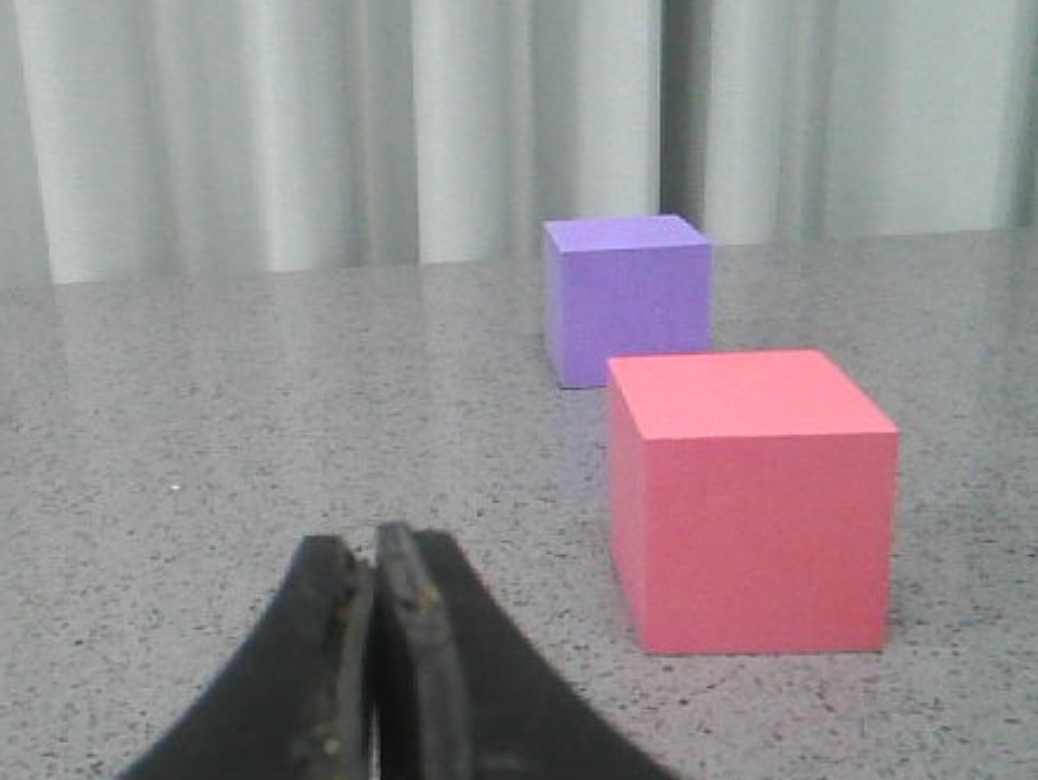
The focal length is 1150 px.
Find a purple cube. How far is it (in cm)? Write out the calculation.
Pixel: (628, 297)
Endpoints: (548, 301), (710, 301)
Size in pixels = 710 - 548 = 162 px
True size ≈ 6.6 cm
Depth = focal length · true size / size in pixels = 1150 · 6.6 / 162 = 46.9 cm
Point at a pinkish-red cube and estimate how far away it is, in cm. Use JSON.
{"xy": [752, 501], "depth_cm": 28.1}
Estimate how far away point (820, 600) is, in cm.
28.9
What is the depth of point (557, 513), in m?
0.375
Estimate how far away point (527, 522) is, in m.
0.371
